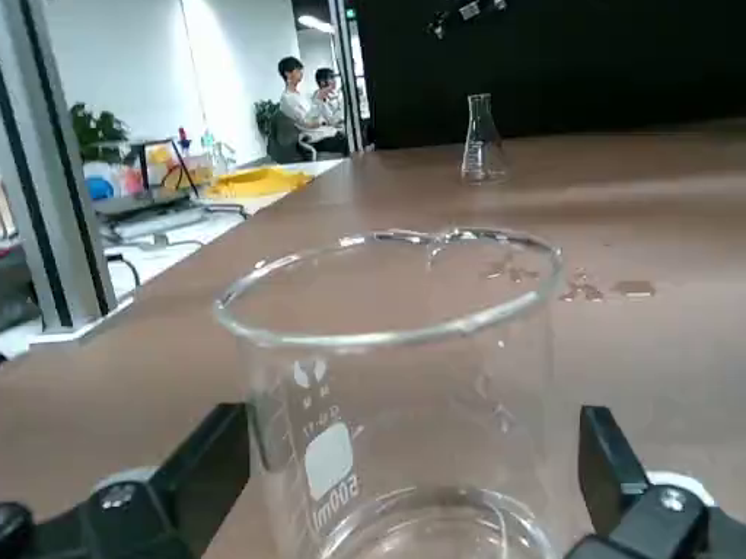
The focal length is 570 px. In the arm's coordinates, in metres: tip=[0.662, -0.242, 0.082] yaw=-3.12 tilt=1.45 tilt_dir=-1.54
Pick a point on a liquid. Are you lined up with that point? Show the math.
Liquid: pixel (437, 527)
Going straight down, the gripper lands at: (418, 412)
Error right in the picture ≈ -0.001 m
Error up in the picture ≈ 0.004 m
Picture right, in the arm's axes = (cos(yaw), sin(yaw)) = (cos(-3.12), sin(-3.12)) = (-1.000, -0.022)
Picture up, in the arm's axes = (-sin(yaw), cos(yaw)) = (0.022, -1.000)
Move = error right · picture right + error up · picture up = -0.001 · (-1.000, -0.022) + 0.004 · (0.022, -1.000) = (0.001, -0.004) m
New position = tip + move = (0.662, -0.242) + (0.001, -0.004) = (0.663, -0.246) m
Length of the move = √(0.001² + (-0.004)²) = 0.004 m
Lined up (within 0.02 m)? 0.004 < 0.02, so yes
